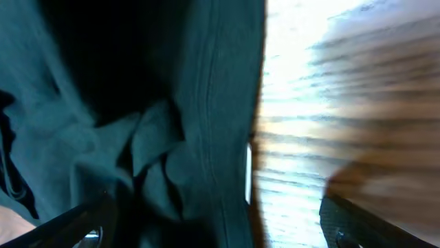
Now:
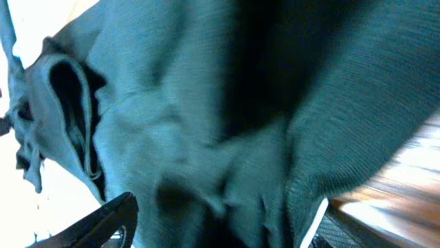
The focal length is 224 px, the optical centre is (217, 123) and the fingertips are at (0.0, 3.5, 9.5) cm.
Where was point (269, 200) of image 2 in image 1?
[172, 162]
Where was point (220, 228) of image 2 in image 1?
[134, 198]
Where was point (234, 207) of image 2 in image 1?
[141, 177]
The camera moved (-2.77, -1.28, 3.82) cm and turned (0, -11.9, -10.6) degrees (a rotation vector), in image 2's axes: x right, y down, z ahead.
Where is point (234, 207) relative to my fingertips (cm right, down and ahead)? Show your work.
In image 1: (141, 177)
Lens distortion: small
Without the rotation = (141, 177) rotated by (0, 11.9, 10.6) degrees = (182, 164)
Disparity in x = 182 - 234 = -52 px
Pixels from centre = 182 - 217 = -35 px
Depth = (focal length * move right - pixels from centre * move ahead) / disparity = (224 * (-2.77) - (-35) * 3.82) / (-52) = (-620.48 - (-133.7)) / (-52) = -486.78 / (-52) = 9.4 cm
Right of the camera = (x - centre x) * depth / focal length = (234 - 217) * 9.4 / 224 = 0.7 cm
Down from the camera = (y - centre y) * depth / focal length = (207 - 123) * 9.4 / 224 = 3.5 cm
From the fingertips = (right, down, depth) - fingertips = (0.7, 3.5, 9.4) - (0.0, 3.5, 9.5) = (0.7, 0.0, -0.1) cm
Between the fingers? yes
